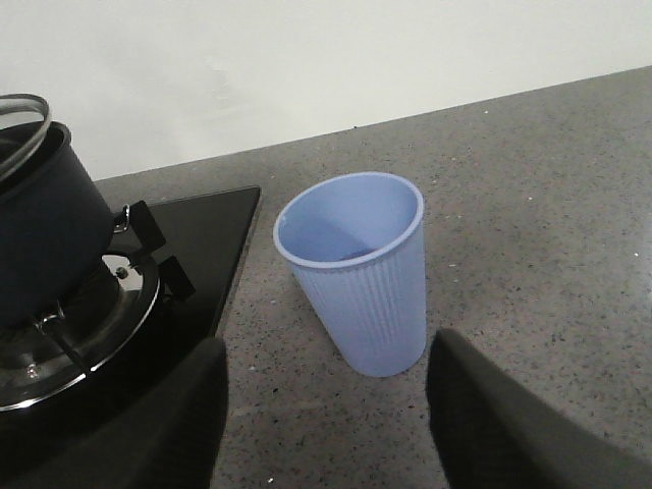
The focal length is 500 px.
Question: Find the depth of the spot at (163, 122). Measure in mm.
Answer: Somewhere near 600 millimeters.

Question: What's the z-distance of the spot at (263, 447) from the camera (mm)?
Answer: 290 millimeters.

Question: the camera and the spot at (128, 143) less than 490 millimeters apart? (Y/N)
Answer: N.

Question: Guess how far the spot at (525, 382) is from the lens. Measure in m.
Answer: Somewhere near 0.281 meters.

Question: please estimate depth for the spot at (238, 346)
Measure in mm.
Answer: 359 millimeters.

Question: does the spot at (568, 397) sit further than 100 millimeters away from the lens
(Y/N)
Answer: Y.

